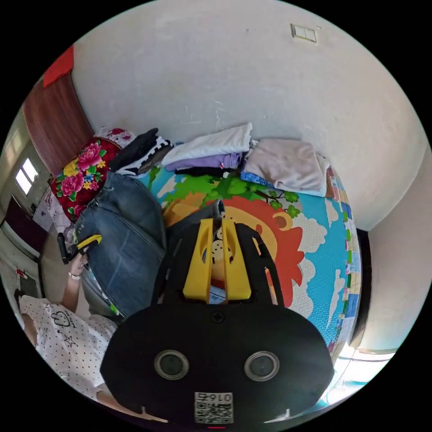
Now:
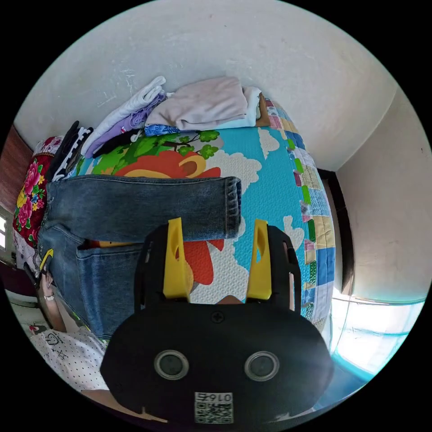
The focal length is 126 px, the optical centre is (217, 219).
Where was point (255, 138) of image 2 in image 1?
[323, 207]
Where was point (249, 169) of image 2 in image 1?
[319, 233]
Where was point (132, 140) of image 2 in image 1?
[224, 175]
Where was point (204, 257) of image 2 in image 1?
[288, 288]
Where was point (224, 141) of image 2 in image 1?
[303, 205]
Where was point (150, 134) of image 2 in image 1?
[245, 179]
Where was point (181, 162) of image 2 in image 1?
[273, 215]
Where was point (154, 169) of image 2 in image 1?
[251, 213]
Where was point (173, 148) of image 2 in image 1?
[265, 199]
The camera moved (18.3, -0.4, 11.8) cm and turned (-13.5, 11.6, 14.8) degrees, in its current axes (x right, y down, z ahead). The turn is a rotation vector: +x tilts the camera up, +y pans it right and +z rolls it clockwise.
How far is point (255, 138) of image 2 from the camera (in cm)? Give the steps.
In image 1: (323, 207)
Lens distortion: too large to triangulate
Depth by eye ≈ 30.8 cm
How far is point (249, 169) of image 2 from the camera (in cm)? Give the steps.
In image 1: (319, 233)
Lens distortion: too large to triangulate
Depth by eye ≈ 27.3 cm
